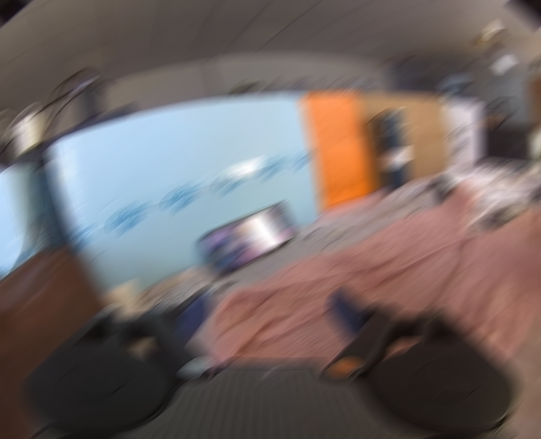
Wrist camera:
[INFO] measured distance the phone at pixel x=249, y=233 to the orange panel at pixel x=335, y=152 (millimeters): 328
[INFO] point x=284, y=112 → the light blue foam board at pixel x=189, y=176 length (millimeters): 229
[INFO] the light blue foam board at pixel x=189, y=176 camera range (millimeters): 361
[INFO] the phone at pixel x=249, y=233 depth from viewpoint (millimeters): 423
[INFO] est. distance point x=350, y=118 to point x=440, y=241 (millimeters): 423
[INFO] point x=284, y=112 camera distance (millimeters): 453
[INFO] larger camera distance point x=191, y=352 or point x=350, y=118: point x=350, y=118
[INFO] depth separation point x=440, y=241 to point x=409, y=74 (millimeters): 4413
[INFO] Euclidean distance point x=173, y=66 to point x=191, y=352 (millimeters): 4464
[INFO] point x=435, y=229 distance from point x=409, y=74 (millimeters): 6718
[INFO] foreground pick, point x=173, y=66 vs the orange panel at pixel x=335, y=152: orange panel at pixel x=335, y=152
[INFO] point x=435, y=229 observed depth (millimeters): 334
